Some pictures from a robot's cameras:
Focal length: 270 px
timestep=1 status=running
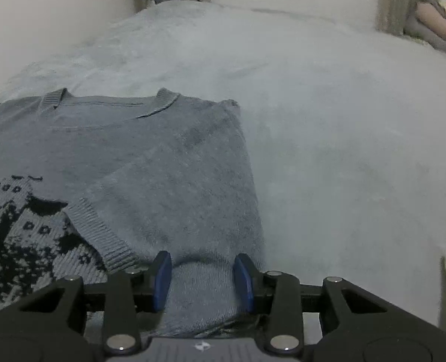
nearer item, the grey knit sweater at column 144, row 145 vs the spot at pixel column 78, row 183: The spot at pixel column 78, row 183
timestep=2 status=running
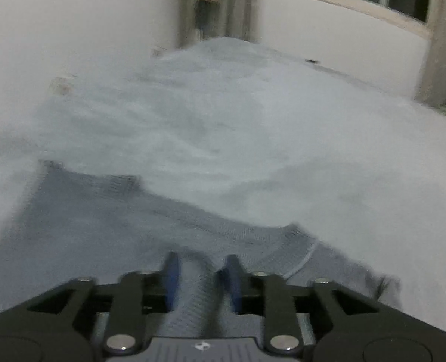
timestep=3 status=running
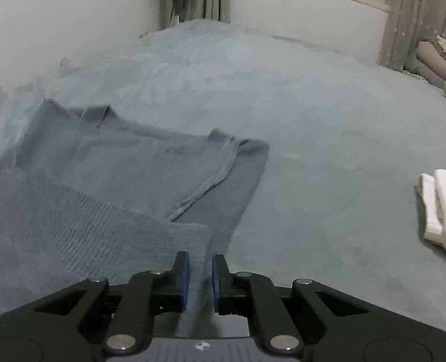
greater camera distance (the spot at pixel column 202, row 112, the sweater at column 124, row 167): The spot at pixel column 202, row 112
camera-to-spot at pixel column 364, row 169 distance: 309 mm
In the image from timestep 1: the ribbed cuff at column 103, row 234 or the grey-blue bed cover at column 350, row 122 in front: The ribbed cuff
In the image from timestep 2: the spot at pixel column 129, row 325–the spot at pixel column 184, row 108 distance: 418 mm
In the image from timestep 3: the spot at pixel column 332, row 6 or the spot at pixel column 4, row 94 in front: The spot at pixel column 4, row 94
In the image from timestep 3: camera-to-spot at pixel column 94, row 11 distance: 1255 mm
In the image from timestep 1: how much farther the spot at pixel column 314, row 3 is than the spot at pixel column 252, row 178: 1630 mm
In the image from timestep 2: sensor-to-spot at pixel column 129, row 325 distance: 60 mm
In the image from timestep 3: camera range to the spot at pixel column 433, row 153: 398 mm
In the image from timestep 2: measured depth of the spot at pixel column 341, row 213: 281 mm
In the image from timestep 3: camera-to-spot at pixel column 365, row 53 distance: 1952 mm
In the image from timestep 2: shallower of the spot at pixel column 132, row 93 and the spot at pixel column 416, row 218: The spot at pixel column 416, row 218
